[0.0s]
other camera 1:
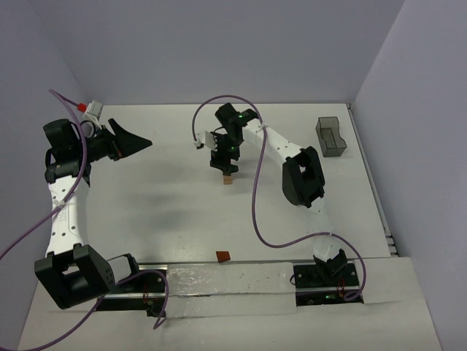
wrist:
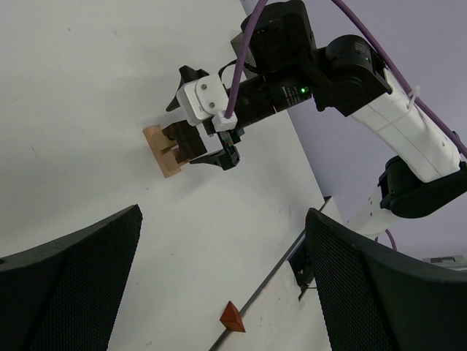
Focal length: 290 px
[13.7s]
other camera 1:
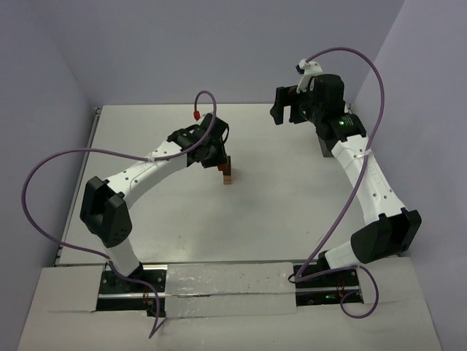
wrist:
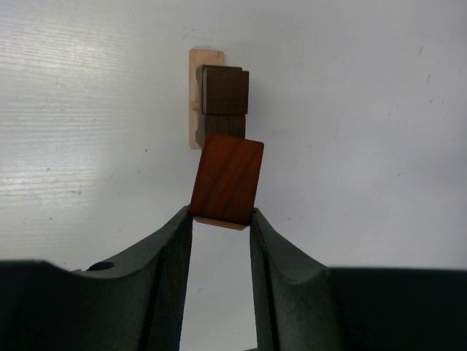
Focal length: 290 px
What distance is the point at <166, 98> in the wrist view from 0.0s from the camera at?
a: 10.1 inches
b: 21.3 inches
b
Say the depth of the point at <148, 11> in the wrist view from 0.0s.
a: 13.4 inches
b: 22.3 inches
b
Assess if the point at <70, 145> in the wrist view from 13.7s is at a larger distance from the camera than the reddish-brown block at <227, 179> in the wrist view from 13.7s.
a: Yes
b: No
a
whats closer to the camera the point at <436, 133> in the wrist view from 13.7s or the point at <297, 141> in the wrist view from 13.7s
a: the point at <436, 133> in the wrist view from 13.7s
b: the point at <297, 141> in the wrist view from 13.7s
b
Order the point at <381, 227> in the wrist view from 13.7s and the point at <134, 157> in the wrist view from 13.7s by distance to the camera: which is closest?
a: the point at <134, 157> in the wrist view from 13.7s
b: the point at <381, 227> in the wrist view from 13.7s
a
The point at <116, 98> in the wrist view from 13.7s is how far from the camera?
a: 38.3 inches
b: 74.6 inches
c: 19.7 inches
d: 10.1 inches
d
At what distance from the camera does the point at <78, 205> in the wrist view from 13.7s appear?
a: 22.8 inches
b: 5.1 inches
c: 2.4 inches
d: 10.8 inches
d
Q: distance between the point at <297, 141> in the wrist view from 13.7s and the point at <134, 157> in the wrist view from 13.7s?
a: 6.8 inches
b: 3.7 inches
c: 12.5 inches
a
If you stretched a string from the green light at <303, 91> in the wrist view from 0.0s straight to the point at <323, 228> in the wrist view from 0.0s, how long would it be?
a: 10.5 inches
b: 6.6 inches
a
